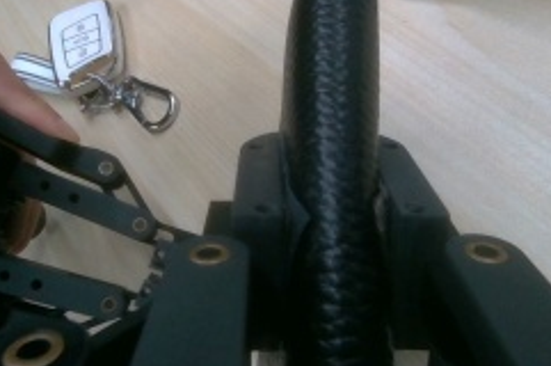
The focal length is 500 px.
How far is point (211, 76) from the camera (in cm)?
24.4
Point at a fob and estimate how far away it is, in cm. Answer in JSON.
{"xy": [85, 28], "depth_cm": 28.4}
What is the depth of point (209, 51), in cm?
25.2
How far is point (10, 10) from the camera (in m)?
0.394
